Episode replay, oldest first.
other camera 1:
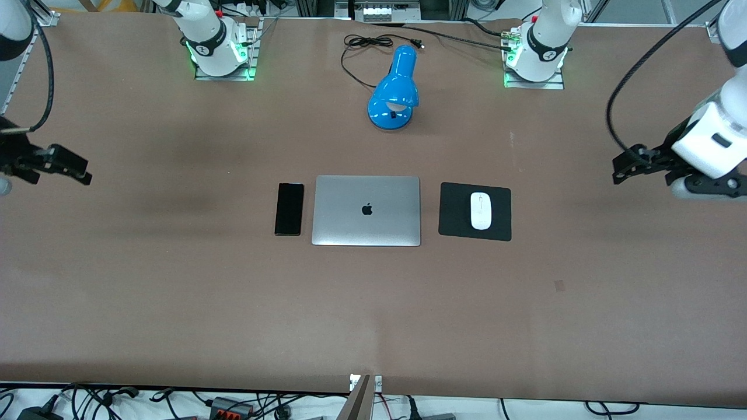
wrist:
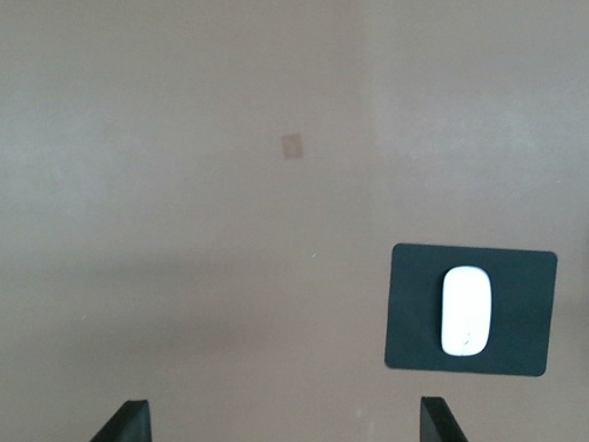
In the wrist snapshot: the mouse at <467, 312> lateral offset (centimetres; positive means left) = -19.4
